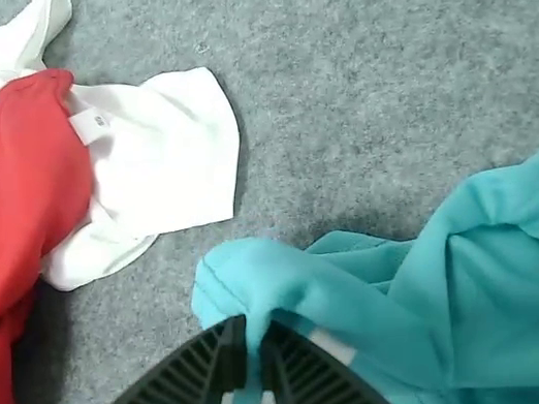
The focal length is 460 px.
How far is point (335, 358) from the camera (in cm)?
10.9
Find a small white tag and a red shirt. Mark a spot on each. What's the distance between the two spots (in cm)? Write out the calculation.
Small white tag: pixel (90, 124), depth ~ 23.0 cm
Red shirt: pixel (24, 200), depth ~ 21.9 cm
Gap across the image ~ 4.7 cm
Depth gap = 23.0 - 21.9 = 1.1 cm
Straight-line distance = sqrt(gap across the image**2 + depth gap**2) = sqrt(4.7**2 + 1.1**2) = 4.8 cm
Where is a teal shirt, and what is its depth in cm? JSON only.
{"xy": [476, 320], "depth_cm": 14.0}
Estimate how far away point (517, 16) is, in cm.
18.8
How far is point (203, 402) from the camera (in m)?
0.096
